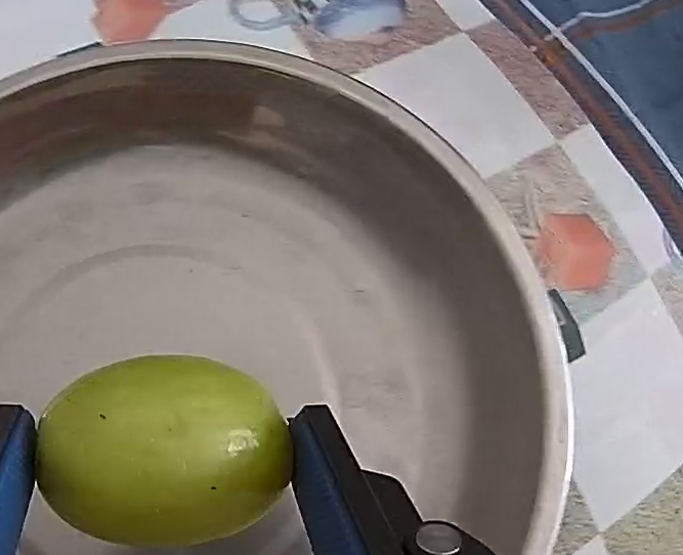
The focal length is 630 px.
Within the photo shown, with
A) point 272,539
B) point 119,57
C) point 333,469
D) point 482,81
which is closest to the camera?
point 333,469

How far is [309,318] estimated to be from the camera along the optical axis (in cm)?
19.6

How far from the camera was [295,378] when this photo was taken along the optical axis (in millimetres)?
188

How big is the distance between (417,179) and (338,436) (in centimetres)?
10.3

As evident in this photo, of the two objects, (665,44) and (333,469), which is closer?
(333,469)

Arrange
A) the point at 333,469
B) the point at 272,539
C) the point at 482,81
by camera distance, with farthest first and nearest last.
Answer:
the point at 482,81
the point at 272,539
the point at 333,469

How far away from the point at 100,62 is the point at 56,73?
1.5cm

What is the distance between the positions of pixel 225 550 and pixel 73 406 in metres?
0.083

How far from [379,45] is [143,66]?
3.83 inches

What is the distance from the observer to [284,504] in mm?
174

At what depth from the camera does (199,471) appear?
4.12 inches

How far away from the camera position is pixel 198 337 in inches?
7.47

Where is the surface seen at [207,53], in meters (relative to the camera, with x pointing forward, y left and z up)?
(0.193, 0.041, 0.073)

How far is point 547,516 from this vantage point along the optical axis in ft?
0.480

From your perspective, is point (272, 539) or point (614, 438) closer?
point (272, 539)

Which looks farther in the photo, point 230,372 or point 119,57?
point 119,57

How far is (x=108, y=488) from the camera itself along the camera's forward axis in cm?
10.1

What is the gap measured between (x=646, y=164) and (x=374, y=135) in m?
0.119

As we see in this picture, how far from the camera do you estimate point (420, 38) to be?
0.244m

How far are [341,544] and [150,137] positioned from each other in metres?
0.160

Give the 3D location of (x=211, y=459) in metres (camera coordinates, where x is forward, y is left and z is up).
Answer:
(0.106, 0.022, -0.032)

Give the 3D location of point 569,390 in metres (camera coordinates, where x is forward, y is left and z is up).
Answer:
(0.161, -0.063, -0.030)

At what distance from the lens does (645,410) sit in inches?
7.68
